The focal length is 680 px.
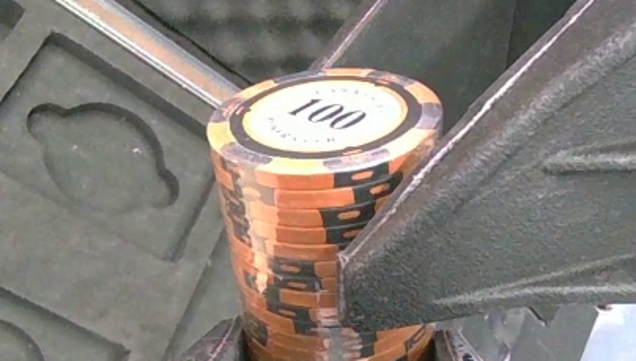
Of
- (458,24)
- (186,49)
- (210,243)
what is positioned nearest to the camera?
(458,24)

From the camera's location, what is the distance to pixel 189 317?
313mm

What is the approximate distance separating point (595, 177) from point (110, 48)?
0.843ft

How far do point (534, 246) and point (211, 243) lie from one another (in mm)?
223

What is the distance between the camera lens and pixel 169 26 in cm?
33.7

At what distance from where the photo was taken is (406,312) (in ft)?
0.337

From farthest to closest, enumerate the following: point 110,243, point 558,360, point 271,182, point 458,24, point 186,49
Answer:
1. point 558,360
2. point 186,49
3. point 110,243
4. point 458,24
5. point 271,182

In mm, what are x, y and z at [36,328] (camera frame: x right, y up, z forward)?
(-110, -58, 272)

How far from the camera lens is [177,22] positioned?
0.336 metres

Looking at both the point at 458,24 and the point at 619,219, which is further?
the point at 458,24

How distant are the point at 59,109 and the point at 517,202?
0.255 m

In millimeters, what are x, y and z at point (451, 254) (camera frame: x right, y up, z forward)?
(20, -11, 100)

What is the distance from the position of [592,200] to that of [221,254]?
247mm

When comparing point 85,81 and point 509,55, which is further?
point 85,81

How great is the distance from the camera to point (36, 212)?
0.275 meters

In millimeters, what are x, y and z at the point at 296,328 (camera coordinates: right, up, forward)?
(-3, -25, 114)

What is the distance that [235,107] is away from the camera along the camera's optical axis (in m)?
0.117

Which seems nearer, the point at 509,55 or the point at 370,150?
the point at 370,150

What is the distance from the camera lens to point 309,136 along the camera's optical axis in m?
0.107

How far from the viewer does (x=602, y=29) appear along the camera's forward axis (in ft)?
0.297

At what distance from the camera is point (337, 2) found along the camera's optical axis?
0.346m
